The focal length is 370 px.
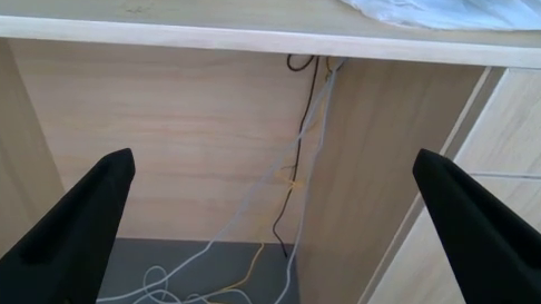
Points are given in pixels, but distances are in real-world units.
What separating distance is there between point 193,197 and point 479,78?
37.65 inches

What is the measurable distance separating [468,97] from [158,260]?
44.48 inches

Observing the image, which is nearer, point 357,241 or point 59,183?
point 357,241

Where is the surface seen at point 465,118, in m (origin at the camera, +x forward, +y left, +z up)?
(0.435, -0.222, 0.037)

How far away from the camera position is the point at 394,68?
0.615 m

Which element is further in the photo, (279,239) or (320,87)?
(279,239)

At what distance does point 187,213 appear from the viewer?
125.5 cm

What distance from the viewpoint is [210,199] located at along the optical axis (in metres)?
1.218

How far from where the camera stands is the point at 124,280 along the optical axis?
47.33 inches

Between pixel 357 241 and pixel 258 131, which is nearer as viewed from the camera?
pixel 357 241

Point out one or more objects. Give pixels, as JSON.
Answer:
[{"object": "cables", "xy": [220, 295]}]

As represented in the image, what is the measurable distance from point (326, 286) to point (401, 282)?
32.9 centimetres

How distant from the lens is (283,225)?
1.290 m

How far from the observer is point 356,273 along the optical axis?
2.386ft

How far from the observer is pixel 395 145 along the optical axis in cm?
59.2

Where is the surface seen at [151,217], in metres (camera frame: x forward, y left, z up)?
(1.261, 0.416, -0.233)

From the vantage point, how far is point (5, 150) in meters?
0.847

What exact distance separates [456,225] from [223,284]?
47.64 inches
